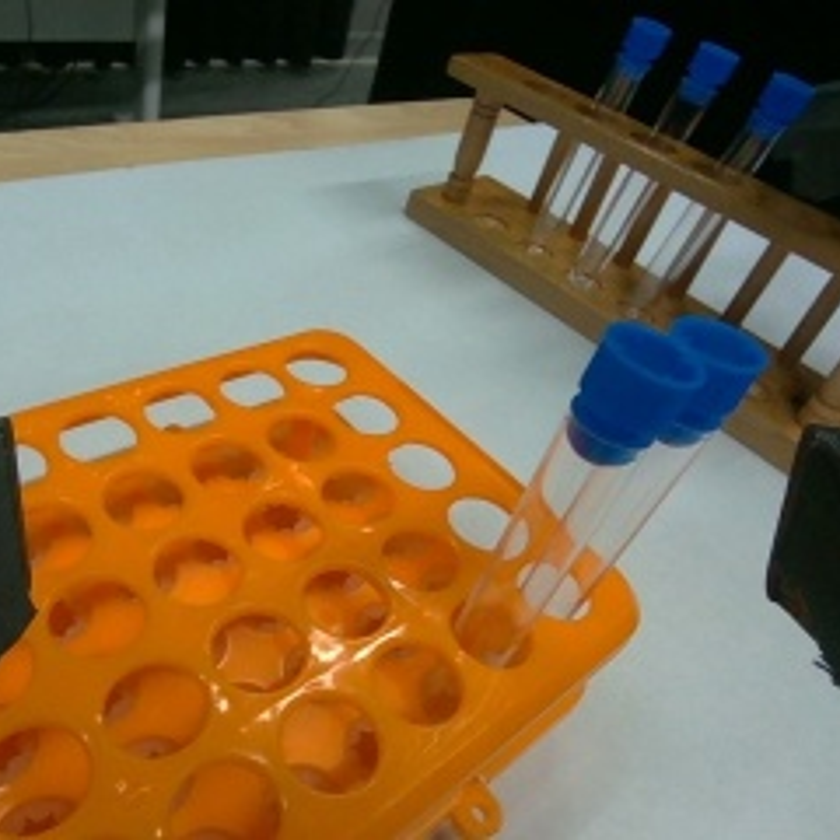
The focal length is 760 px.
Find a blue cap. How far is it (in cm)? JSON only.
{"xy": [642, 376], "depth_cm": 11.2}
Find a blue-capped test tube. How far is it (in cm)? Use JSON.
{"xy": [715, 61], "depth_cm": 30.0}
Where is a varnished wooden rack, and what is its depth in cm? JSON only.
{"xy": [477, 215], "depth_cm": 40.3}
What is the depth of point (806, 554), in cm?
7.8
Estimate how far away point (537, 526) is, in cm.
13.9
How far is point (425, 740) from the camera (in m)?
0.139
